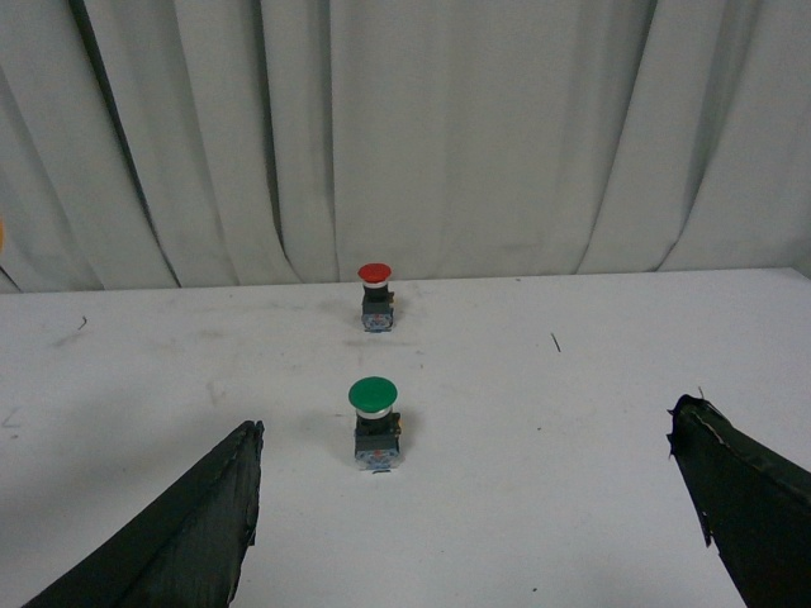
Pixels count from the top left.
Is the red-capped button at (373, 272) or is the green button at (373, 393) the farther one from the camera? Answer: red-capped button
